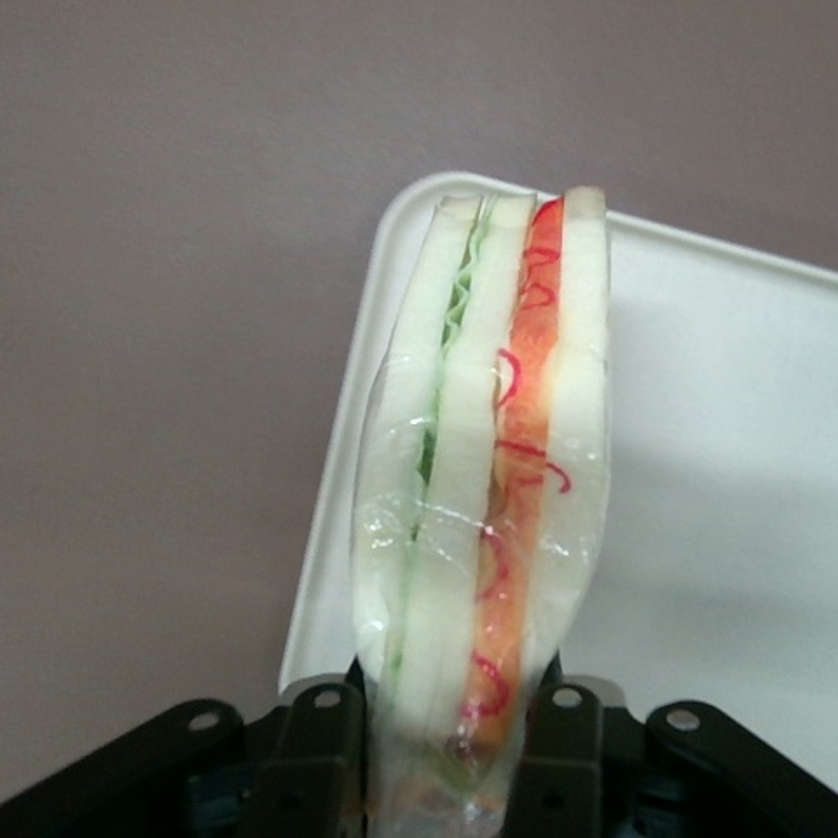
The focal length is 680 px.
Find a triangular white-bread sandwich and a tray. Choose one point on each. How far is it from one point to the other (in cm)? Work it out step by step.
Triangular white-bread sandwich: at (484, 461), depth ≈ 14.4 cm
Tray: at (837, 563), depth ≈ 30.4 cm
Difference in the image plane ≈ 16.0 cm
Depth difference = 30.4 − 14.4 = 16.0 cm
Straight-line distance = √(difference in the image plane² + depth difference²) = √(16.0² + 16.0²) = 22.6 cm
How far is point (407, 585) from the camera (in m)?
0.13
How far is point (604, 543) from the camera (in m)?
0.30
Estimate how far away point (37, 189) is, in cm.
29.1
